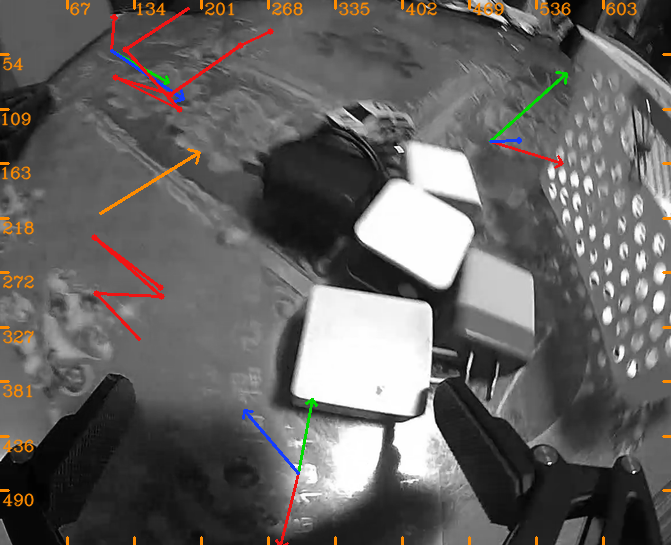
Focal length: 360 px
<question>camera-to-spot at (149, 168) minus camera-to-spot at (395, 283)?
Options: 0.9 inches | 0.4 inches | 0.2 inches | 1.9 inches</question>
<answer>1.9 inches</answer>
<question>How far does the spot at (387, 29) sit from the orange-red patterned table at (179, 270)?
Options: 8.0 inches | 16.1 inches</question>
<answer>16.1 inches</answer>
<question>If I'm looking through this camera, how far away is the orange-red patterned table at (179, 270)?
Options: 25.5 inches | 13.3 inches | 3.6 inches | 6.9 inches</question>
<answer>6.9 inches</answer>
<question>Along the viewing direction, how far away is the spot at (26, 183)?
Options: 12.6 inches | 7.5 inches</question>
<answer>7.5 inches</answer>
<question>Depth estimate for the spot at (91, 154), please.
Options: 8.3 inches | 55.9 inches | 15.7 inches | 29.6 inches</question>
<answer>8.3 inches</answer>
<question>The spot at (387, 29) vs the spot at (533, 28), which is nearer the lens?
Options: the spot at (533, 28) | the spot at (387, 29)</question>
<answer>the spot at (387, 29)</answer>
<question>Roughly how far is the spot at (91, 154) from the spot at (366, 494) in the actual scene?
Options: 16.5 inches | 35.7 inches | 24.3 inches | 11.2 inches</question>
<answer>11.2 inches</answer>
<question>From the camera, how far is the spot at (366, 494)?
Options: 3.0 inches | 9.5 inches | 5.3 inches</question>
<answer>5.3 inches</answer>
